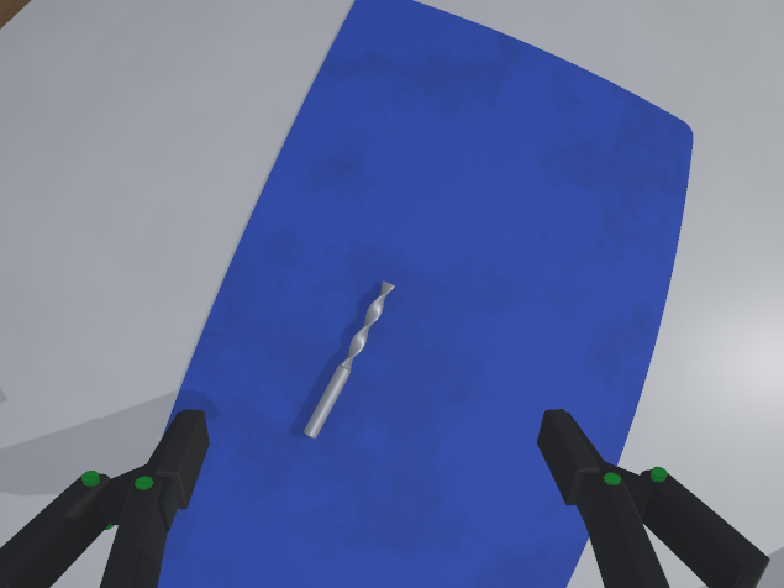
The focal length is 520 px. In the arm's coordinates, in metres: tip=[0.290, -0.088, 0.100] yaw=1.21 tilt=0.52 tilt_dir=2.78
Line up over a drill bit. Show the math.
Drill bit: pixel (346, 366)
Going straight down, the gripper lands at: (364, 407)
Gap right in the picture: about -0.008 m
Gap up in the picture: about 0.019 m
Picture right, in the arm's axes = (cos(yaw), sin(yaw)) = (cos(1.21), sin(1.21)) = (0.353, 0.936)
Picture up, in the arm's axes = (-sin(yaw), cos(yaw)) = (-0.936, 0.353)
Move = gap right * picture right + gap up * picture up = -0.008 * (0.353, 0.936) + 0.019 * (-0.936, 0.353) = (-0.021, -0.001) m
New position = tip + move = (0.290, -0.088) + (-0.021, -0.001) = (0.269, -0.089) m
Length of the move = sqrt((-0.021)^2 + (-0.001)^2) = 0.021 m
Already lined up (within 0.02 m)? 0.021 >= 0.02, so no
